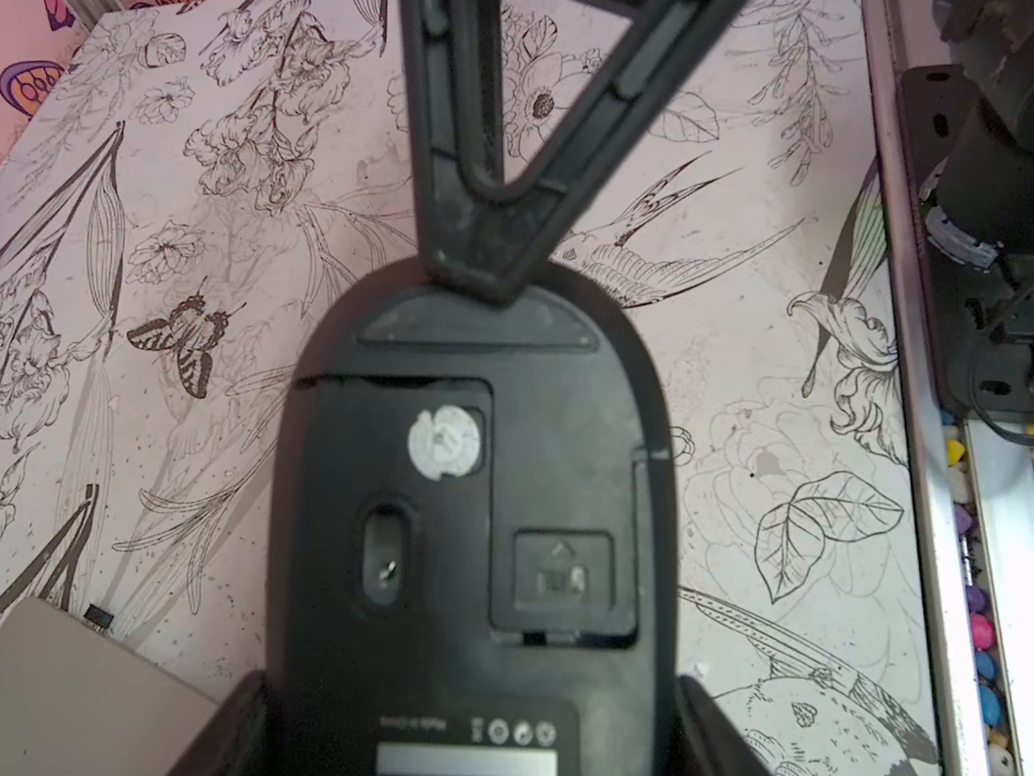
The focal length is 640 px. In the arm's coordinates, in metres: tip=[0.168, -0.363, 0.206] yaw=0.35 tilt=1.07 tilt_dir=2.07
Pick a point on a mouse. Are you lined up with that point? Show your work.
Mouse: pixel (469, 481)
Where the gripper would land if lowered straight down: (473, 710)
Error right in the picture ≈ 0.006 m
Error up in the picture ≈ 0.023 m
Picture right, in the arm's axes = (cos(yaw), sin(yaw)) = (cos(0.35), sin(0.35)) = (0.939, 0.343)
Picture up, in the arm's axes = (-sin(yaw), cos(yaw)) = (-0.343, 0.939)
Move = error right * picture right + error up * picture up = 0.006 * (0.939, 0.343) + 0.023 * (-0.343, 0.939) = (-0.002, 0.024) m
Target = tip + move = (0.168, -0.363) + (-0.002, 0.024) = (0.166, -0.339) m
Distance to move = sqrt((-0.002)^2 + 0.024^2) = 0.024 m
Lined up (within 0.02 m)? 0.024 >= 0.02, so no
